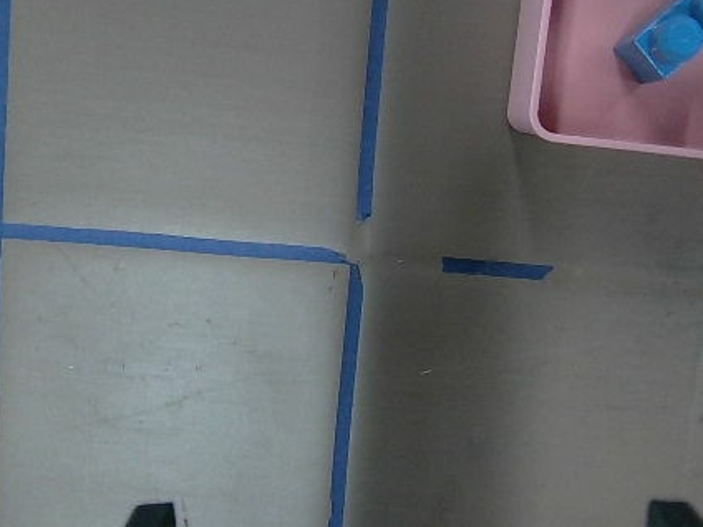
Does the spot at pixel <10, 100> lie beyond 20 cm of the camera? (Y/N)
Y
How far does the spot at pixel <221, 499> lie from the point of view of this shot? Answer in cm.
54.7
Say the depth of the spot at pixel <511, 476>. Answer in cm.
54.5
